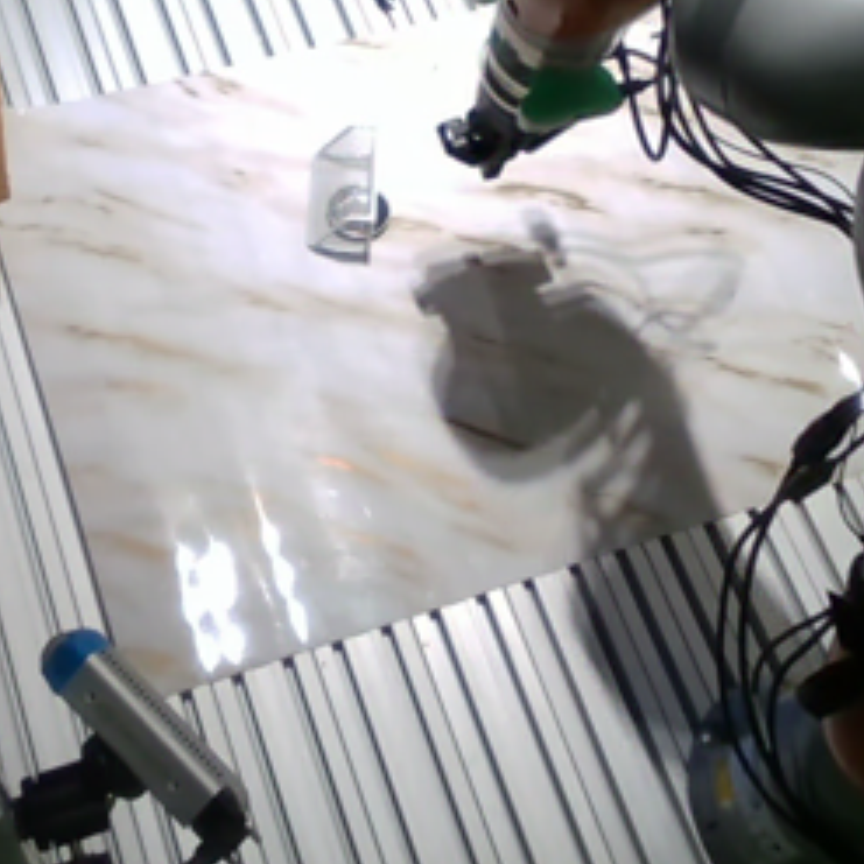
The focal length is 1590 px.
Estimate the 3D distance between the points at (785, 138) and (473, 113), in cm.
43.4
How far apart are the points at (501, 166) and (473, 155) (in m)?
0.055
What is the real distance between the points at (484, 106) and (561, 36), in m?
0.174
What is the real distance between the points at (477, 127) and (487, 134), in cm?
2.0
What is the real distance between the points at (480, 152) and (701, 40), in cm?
46.0
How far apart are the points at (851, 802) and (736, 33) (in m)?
0.475
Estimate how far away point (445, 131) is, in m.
1.335
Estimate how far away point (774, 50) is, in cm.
89.0
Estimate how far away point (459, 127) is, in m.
1.331
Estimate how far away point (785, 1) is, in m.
0.888
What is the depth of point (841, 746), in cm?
97.3
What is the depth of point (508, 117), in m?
1.281
